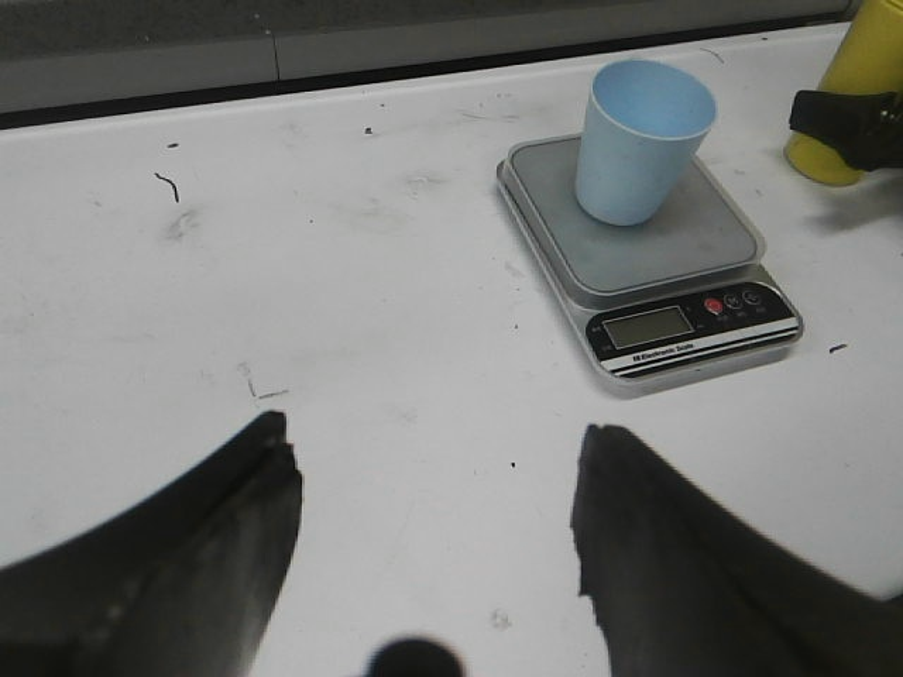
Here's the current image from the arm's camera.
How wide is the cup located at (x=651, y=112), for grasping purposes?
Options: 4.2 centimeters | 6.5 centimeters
6.5 centimeters
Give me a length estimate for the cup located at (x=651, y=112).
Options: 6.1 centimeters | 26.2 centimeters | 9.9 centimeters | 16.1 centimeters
9.9 centimeters
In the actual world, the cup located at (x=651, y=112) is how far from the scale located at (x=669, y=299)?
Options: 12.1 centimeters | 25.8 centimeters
12.1 centimeters
